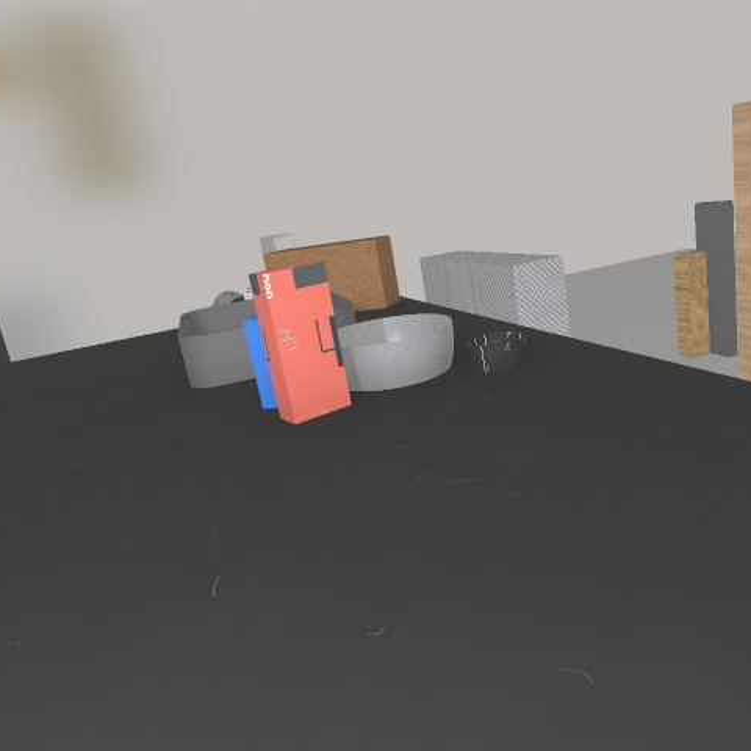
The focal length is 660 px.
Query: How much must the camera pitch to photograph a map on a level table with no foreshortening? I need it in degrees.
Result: Approximately 75 degrees.
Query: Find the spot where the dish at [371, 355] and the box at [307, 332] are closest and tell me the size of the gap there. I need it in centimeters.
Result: Approximately 1.7 centimetres.
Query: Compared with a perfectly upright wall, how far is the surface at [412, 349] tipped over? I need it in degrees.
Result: Approximately 2 degrees.
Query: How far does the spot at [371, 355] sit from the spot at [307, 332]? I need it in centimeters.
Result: Approximately 6.6 centimetres.
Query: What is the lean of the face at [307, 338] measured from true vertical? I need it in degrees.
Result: Approximately 0 degrees.
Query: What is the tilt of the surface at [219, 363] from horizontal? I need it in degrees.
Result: Approximately 90 degrees.
